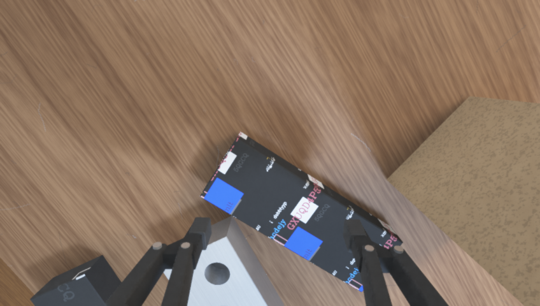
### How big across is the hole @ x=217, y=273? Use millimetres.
19

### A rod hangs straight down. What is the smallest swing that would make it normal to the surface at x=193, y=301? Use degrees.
0

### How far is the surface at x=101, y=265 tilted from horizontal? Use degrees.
90

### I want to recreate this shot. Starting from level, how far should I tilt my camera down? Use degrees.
76

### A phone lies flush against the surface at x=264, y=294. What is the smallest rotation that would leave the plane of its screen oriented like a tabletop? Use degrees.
89

